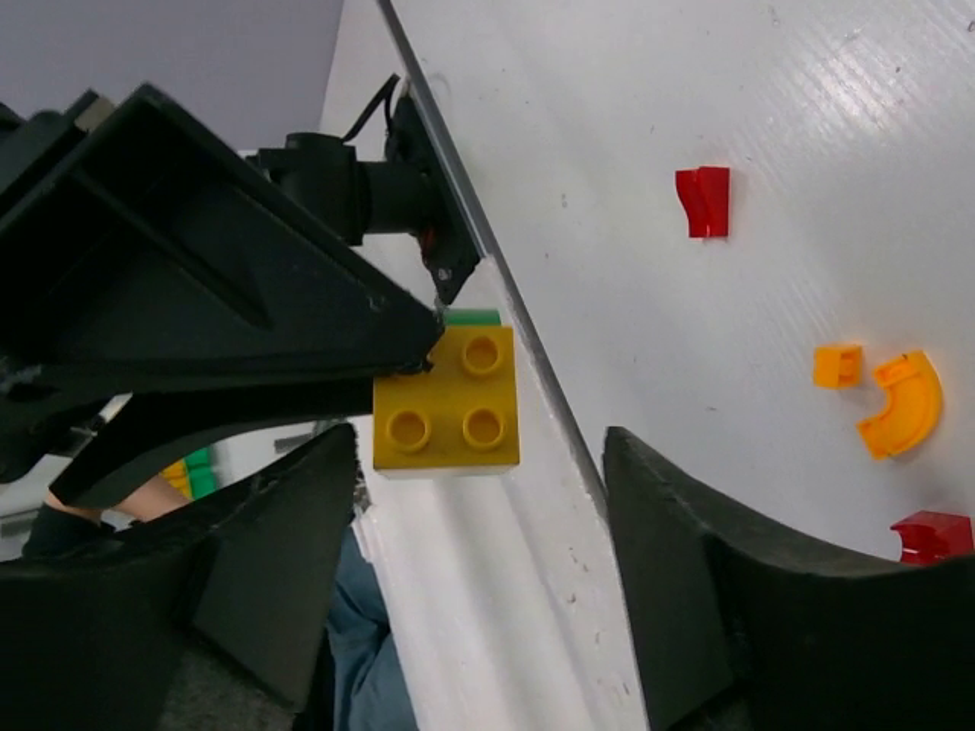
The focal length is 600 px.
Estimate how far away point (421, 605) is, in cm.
74.7
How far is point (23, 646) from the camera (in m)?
0.051
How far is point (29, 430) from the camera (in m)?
0.154
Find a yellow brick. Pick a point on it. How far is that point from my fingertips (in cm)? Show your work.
Where the fingertips would meet: pixel (478, 436), depth ~ 14.9 cm
Yellow brick: pixel (451, 414), depth ~ 12.7 cm
Ahead = object depth - fingertip depth = 12.7 - 14.9 = -2.2 cm
Right of the fingertips ~ -0.5 cm
Down from the fingertips ~ -0.7 cm
Straight-line distance = sqrt(ahead**2 + right**2 + down**2) = sqrt((-2.2)**2 + (-0.5)**2 + (-0.7)**2) = 2.4 cm
